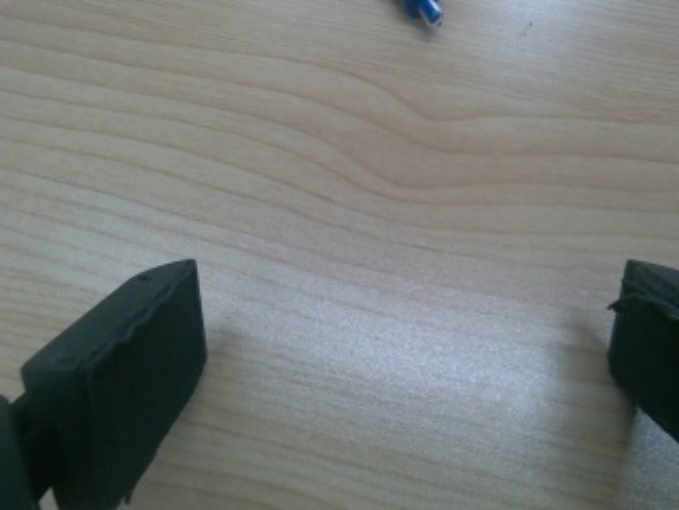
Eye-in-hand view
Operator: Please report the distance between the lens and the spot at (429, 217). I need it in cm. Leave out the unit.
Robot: 11.5
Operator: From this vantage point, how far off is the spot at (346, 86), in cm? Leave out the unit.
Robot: 13.7
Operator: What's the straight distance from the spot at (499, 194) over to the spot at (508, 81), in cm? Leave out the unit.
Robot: 4.2
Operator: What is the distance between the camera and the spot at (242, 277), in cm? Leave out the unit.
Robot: 11.0
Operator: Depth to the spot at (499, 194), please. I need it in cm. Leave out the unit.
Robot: 11.7
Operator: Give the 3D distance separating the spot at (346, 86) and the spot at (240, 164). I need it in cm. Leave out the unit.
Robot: 4.1
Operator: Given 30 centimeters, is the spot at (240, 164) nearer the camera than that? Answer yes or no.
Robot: yes
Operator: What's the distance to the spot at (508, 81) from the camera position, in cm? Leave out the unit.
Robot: 13.5
